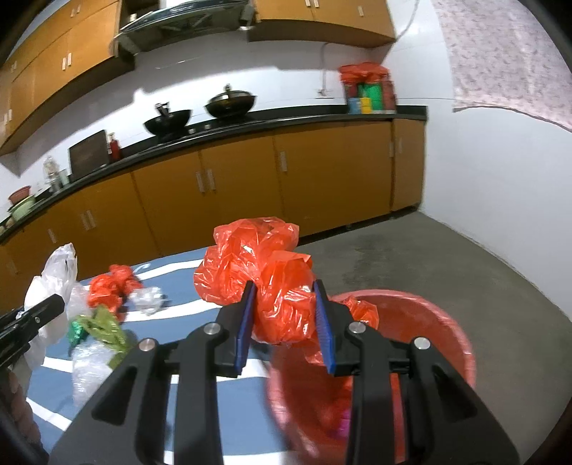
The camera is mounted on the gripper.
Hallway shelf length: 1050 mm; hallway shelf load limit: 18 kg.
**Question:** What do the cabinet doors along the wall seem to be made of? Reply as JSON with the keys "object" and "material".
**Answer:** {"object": "cabinet doors", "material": "wood"}

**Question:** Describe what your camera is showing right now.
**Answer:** My black gripper is at an orange-red plastic bag in a kitchen, with a red tub and a blue and white striped surface holding more bags below.

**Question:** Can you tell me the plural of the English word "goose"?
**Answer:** Geese

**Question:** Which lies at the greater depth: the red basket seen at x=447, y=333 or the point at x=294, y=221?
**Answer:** The point at x=294, y=221 is deeper.

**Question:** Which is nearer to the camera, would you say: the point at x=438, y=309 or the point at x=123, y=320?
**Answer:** The point at x=438, y=309, by the look of it.

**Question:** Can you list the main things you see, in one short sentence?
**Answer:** I see plastic bags, a round red tub, a striped cloth, cabinets, a dark countertop and two pans.

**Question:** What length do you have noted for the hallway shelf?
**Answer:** 1050 mm

